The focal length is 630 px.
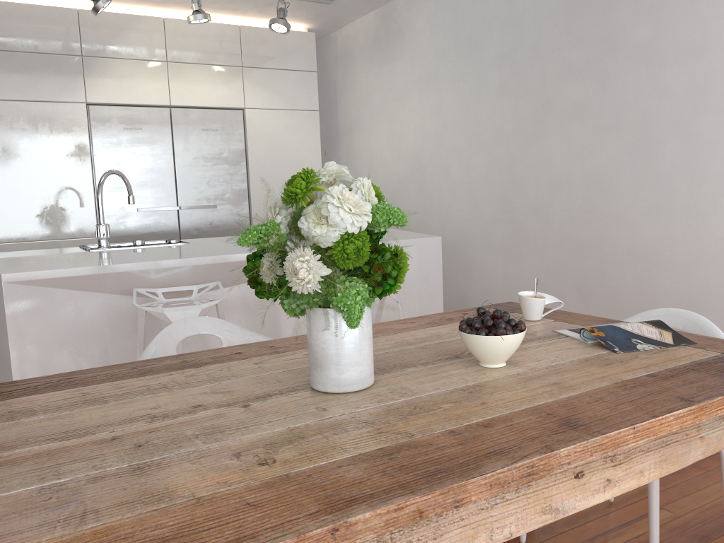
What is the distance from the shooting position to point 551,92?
333 cm

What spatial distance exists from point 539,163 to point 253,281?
262 cm

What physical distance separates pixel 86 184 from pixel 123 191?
0.24m

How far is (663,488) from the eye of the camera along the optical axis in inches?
90.5

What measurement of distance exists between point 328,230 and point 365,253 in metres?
0.08

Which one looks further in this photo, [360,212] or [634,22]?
[634,22]

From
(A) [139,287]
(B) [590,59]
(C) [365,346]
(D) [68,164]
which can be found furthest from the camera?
(D) [68,164]

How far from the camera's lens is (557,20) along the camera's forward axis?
3254 millimetres

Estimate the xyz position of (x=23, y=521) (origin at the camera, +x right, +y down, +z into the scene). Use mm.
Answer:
(-413, 305, 765)

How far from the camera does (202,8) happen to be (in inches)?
178

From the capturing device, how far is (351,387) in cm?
121

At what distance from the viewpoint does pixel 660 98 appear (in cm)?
280

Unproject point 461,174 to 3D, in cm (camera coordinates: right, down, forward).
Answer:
(64, -62, 405)

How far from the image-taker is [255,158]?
193 inches

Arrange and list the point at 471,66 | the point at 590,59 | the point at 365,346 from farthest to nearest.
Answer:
the point at 471,66
the point at 590,59
the point at 365,346

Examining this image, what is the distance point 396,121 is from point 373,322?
1.90m

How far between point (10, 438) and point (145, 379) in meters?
0.34

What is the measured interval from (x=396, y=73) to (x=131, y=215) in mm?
2172

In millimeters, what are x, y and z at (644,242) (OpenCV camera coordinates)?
(1324, -134, 2940)

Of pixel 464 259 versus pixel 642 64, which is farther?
pixel 464 259

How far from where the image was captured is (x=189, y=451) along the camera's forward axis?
3.16 ft

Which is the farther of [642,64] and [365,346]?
[642,64]

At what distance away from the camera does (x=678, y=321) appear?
1.98 m
